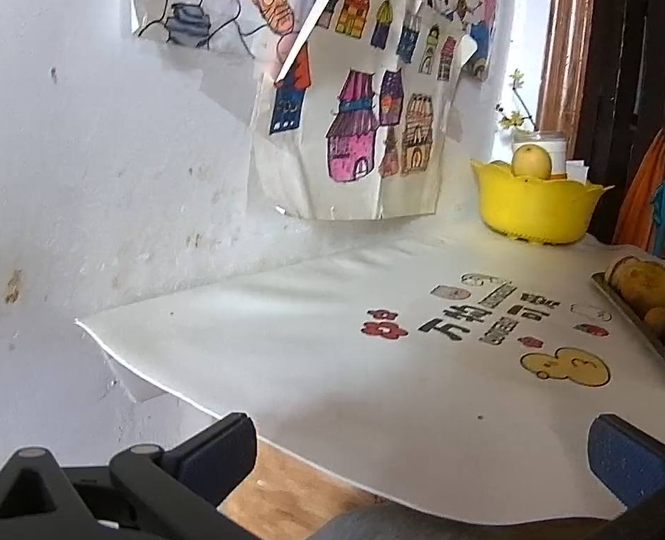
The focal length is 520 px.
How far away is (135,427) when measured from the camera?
0.354 m

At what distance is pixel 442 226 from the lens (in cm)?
72.6

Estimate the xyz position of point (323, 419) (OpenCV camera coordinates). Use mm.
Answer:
(-5, 68, 232)

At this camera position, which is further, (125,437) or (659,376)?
(125,437)

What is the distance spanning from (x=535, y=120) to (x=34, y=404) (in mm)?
810

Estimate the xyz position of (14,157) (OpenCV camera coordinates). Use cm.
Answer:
(-17.9, -6.3, 24.6)

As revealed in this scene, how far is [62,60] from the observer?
9.94 inches

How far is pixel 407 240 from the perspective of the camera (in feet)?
2.024

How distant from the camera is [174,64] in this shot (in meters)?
0.319

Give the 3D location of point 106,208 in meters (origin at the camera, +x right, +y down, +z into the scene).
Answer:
(-0.144, -0.039, 0.308)

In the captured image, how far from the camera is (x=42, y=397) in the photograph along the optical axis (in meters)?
0.286

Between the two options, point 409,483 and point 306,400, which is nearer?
point 409,483

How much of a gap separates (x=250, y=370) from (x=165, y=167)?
0.514 feet

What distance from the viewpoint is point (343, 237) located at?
538mm

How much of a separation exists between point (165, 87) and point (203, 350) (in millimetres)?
172

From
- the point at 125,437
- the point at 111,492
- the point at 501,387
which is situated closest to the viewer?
the point at 111,492

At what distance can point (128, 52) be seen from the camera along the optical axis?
0.941 ft

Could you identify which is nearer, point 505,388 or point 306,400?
point 306,400

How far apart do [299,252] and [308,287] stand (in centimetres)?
8.4

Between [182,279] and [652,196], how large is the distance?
3.828ft

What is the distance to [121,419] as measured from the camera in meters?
0.343

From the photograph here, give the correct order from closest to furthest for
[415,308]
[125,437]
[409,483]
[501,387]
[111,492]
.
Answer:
[111,492]
[409,483]
[501,387]
[125,437]
[415,308]

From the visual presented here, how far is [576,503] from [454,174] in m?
0.610
